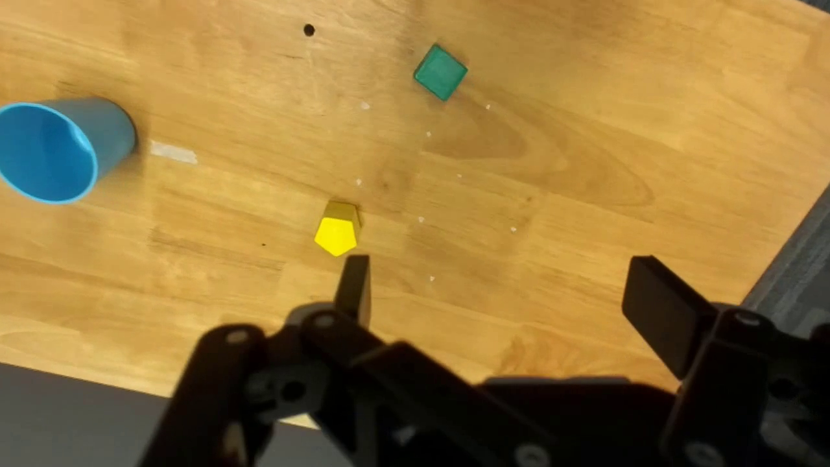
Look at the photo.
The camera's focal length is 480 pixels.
> Would the blue cup at <87, 141> be in the half of this photo touching the neighbouring image if the neighbour went on the left?
A) yes
B) no
A
> When the wrist drifts right in the image from above the yellow block at <338, 231>, is it going toward or away from the blue cup at <87, 141>?
A) away from
B) toward
A
